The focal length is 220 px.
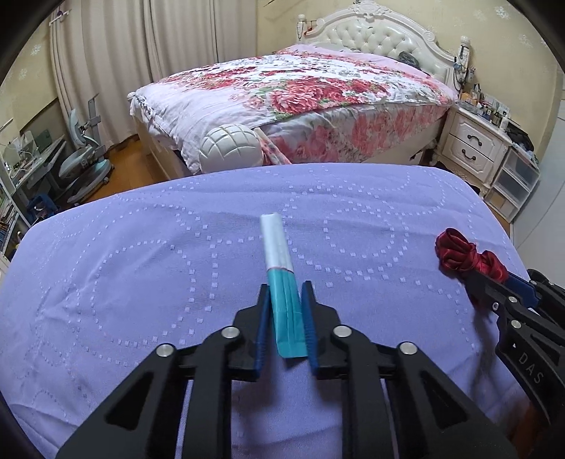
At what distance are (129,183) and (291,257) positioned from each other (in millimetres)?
1741

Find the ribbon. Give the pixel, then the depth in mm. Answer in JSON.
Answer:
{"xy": [456, 251], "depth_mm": 121}

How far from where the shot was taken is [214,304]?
0.12 meters

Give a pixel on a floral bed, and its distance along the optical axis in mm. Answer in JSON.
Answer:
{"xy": [300, 92], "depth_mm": 390}

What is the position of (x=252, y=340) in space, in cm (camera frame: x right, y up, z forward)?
(-1.3, -4.0, 7.6)

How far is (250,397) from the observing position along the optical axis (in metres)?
0.09

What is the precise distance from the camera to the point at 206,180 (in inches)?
7.70

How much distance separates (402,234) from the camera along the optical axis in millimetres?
150

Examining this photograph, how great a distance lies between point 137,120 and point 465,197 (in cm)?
193.1

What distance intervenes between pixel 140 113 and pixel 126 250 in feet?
3.53

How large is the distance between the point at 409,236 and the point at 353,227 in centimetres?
4.6

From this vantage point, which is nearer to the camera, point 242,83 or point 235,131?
point 235,131

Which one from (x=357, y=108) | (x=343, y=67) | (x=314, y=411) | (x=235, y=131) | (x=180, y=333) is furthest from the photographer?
(x=343, y=67)

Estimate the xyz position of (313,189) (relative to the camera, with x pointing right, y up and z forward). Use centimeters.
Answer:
(2.4, 4.1, 18.2)

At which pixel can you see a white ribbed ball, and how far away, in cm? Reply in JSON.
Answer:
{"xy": [230, 145], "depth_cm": 24.4}

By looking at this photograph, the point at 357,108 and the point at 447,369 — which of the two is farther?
the point at 357,108

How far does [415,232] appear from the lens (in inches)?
5.95

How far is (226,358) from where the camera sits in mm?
65

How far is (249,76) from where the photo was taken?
1.901 feet

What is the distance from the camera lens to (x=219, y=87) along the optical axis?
47.4cm
